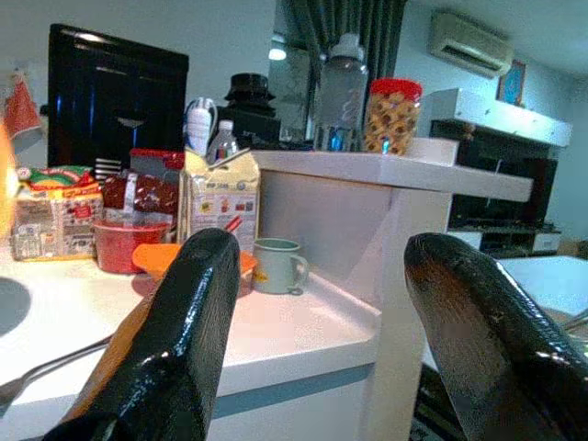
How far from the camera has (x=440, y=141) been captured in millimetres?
578

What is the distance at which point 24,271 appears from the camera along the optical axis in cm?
56.4

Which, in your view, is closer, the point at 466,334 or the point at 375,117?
the point at 466,334

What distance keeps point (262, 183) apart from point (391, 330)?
38.3 centimetres

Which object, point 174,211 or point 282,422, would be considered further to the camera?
point 174,211

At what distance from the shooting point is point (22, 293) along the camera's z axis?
0.490 metres

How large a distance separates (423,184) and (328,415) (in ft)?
1.035

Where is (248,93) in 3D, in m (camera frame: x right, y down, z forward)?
(-0.144, -0.383, 1.162)

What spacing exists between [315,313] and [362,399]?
0.126 meters

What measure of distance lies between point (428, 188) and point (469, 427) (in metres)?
0.421

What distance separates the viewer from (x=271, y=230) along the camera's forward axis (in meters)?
0.709

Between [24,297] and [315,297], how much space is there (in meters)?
0.393

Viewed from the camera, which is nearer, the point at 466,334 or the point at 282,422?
the point at 466,334

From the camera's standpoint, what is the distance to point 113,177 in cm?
72.0

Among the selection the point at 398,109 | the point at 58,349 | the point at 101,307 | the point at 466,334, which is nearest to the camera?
the point at 466,334

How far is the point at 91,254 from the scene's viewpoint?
671mm

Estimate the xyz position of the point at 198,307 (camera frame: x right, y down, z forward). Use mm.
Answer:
(-17, 16, 66)

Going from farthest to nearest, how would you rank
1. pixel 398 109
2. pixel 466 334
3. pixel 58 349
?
pixel 398 109
pixel 58 349
pixel 466 334

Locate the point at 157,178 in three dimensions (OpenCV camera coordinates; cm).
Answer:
(-26.8, -7.2, 72.8)

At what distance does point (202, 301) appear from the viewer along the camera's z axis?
67mm

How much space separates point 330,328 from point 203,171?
1.173 feet

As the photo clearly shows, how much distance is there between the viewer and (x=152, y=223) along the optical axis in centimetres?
66.0

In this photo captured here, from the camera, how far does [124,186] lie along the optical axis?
26.89 inches
